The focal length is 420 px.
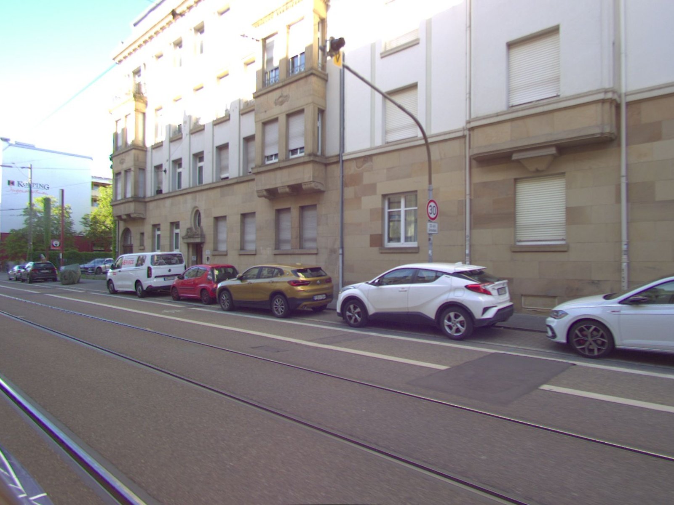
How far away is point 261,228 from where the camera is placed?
751 inches

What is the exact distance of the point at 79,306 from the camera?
15.0m

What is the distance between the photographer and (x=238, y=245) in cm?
2029

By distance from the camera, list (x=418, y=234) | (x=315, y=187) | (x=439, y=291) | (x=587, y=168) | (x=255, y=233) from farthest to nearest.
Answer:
(x=255, y=233) → (x=315, y=187) → (x=418, y=234) → (x=587, y=168) → (x=439, y=291)

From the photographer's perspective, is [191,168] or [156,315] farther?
[191,168]

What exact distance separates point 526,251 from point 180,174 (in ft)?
66.2

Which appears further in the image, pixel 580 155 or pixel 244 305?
pixel 244 305

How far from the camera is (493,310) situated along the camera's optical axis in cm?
841

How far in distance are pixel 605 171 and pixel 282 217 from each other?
1219 cm

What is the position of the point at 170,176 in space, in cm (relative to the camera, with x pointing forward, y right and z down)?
(2514, -998, -442)

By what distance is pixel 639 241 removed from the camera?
975cm

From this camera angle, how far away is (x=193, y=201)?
23.1m

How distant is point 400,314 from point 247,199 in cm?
1240

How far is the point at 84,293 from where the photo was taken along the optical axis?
21659 mm

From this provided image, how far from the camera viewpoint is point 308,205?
17.1 metres

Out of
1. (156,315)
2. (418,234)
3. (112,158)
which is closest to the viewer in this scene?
(156,315)

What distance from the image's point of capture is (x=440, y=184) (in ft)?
43.1

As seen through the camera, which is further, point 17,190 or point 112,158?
point 17,190

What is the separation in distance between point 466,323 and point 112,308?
11.7 metres

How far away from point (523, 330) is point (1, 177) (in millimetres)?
69722

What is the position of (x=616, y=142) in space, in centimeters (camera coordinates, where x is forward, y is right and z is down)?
(1007, 669, -258)

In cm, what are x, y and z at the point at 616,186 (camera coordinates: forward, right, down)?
(1006, 670, -155)

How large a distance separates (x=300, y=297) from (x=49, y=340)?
5.80m
